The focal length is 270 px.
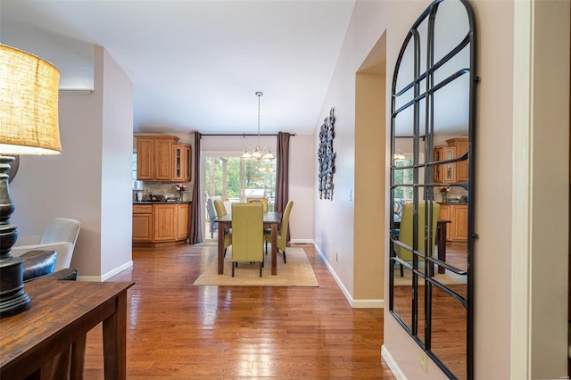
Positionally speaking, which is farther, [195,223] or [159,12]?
[195,223]

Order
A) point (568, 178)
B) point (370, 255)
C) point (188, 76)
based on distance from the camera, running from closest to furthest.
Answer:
point (568, 178) → point (370, 255) → point (188, 76)

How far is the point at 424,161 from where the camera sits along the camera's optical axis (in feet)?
4.47

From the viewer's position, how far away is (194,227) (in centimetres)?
617

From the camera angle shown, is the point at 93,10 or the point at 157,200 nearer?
the point at 93,10

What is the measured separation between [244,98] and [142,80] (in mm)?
1573

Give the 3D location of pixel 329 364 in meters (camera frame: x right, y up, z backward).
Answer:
(0.29, -1.16, -1.80)

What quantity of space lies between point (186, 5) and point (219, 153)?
405 centimetres

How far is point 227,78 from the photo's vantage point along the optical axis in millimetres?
4043

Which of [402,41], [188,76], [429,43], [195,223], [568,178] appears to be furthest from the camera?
[195,223]

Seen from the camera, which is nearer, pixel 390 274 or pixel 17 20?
pixel 390 274

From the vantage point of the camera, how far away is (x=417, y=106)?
1.44m

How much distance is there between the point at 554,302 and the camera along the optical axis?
744mm

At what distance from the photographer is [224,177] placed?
6.64m

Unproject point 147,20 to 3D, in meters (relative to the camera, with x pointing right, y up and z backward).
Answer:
(-1.43, 1.76, -2.82)

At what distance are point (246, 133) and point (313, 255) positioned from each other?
3.29 meters

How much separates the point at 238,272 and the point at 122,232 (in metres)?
1.76

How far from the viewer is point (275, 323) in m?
2.36

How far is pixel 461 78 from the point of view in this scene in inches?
42.2

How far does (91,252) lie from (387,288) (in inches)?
134

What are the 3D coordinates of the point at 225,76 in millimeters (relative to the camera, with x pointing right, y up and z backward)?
(-878, 1659, -3967)

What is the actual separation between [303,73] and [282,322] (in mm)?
3223

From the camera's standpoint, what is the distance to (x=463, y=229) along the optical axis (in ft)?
3.54
